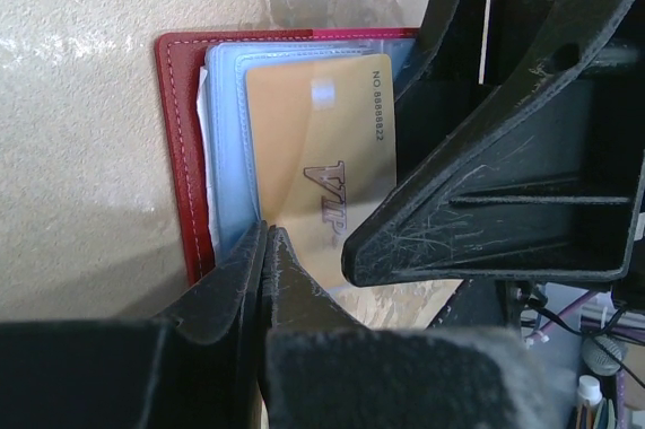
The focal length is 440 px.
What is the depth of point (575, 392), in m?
0.67
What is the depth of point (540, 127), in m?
0.12
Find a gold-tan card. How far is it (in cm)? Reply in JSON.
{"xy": [322, 114], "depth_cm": 14.7}
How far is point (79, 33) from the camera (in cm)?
11.2
